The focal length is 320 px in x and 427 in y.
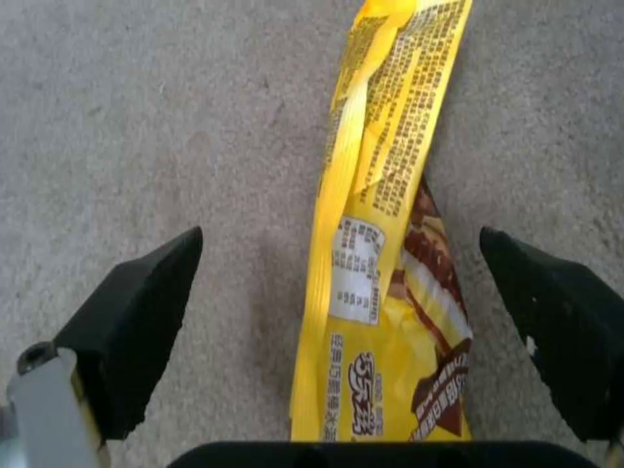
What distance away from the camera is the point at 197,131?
0.176 metres

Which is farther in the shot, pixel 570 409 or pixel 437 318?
pixel 437 318

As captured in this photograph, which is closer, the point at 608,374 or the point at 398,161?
the point at 608,374

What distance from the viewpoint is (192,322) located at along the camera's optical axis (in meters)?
0.146

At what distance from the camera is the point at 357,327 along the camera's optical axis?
0.118m

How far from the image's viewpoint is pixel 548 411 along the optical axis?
0.122 meters

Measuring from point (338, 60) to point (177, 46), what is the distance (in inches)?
3.98

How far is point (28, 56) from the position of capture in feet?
0.685

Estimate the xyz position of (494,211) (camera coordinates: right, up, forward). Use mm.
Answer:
(84, 8, 145)

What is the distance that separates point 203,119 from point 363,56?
0.093 metres

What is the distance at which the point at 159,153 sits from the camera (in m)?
0.175

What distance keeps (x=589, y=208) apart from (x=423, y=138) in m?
0.085

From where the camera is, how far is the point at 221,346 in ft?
0.465

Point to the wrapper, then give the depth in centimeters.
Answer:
(384, 260), 12.1 centimeters

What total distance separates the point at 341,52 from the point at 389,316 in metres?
0.116

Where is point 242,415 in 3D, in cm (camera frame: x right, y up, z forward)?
(-2.9, -5.7, 13.3)

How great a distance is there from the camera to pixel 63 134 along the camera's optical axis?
18.8cm

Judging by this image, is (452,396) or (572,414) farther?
(452,396)
